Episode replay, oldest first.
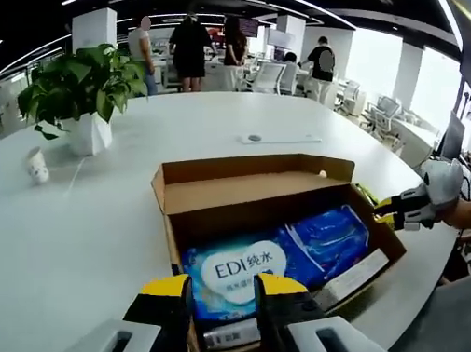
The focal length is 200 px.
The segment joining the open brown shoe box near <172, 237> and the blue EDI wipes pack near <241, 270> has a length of nine centimetres.
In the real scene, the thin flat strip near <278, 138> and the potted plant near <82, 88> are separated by fifty-five centimetres, point to point.
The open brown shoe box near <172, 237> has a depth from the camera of nineteen centimetres.
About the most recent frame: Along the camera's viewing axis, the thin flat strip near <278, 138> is fifty-nine centimetres out.
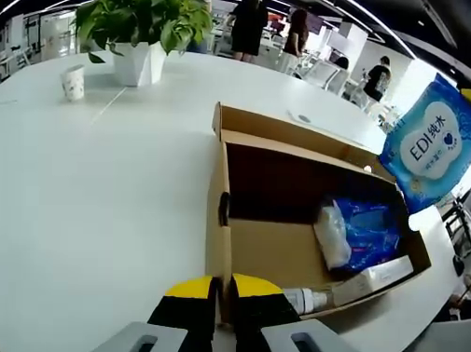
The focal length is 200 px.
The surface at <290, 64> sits two hundred forty-three centimetres from the camera.
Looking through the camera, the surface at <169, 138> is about thirty-one centimetres away.
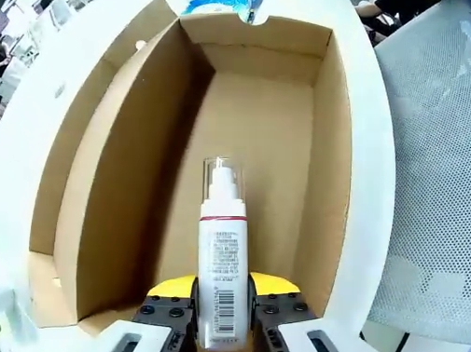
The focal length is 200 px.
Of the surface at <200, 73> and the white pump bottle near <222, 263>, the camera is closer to the white pump bottle near <222, 263>.
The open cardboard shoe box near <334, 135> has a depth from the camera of thirteen centimetres.
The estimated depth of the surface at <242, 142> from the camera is twenty centimetres.
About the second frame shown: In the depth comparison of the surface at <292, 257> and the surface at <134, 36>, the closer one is the surface at <292, 257>.
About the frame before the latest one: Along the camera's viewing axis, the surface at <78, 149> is twenty-five centimetres out.
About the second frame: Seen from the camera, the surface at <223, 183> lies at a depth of fourteen centimetres.
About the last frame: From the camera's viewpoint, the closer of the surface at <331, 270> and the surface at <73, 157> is the surface at <331, 270>.
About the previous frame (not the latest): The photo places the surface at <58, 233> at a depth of fifteen centimetres.
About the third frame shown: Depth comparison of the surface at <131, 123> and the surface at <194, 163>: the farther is the surface at <194, 163>.
